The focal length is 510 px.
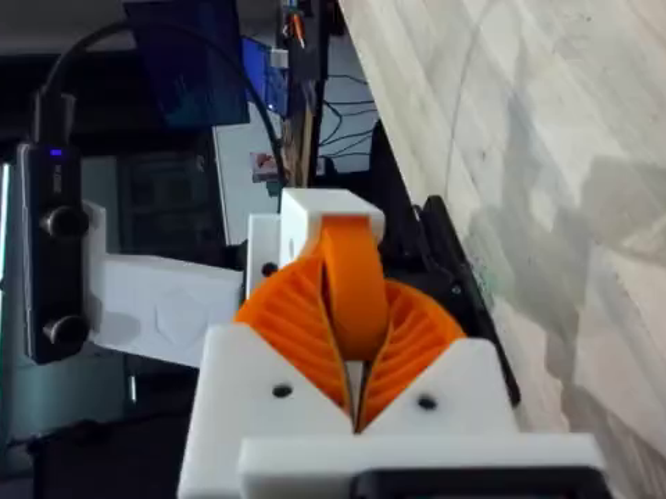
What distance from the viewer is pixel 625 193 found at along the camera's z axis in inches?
9.77

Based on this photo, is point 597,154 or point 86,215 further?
point 86,215

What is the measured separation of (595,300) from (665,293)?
0.160 ft

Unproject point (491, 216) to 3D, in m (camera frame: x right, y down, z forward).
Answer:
(0.121, -0.025, 0.381)

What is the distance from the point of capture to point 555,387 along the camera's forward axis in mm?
330

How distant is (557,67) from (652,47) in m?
0.068

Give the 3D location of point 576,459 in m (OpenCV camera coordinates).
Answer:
(0.049, 0.042, 0.099)

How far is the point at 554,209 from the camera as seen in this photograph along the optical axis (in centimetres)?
30.5

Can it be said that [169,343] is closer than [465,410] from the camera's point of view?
No

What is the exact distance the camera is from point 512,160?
343mm

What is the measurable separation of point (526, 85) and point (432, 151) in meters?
0.162

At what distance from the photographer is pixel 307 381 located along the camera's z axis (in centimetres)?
13.9

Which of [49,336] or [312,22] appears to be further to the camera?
[312,22]

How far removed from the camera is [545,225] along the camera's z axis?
315 millimetres

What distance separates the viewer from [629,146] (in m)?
0.241

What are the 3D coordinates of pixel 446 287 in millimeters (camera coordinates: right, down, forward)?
(89, 30, 396)

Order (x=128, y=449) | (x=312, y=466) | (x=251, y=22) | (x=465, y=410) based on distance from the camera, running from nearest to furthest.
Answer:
1. (x=312, y=466)
2. (x=465, y=410)
3. (x=128, y=449)
4. (x=251, y=22)

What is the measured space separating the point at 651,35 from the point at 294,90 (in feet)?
3.215

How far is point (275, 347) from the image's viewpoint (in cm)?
15.5

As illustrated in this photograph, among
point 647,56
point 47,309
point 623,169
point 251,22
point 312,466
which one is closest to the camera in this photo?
point 312,466

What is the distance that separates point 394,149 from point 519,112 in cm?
25.5

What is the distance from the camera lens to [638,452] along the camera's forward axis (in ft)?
0.866

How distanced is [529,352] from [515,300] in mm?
38
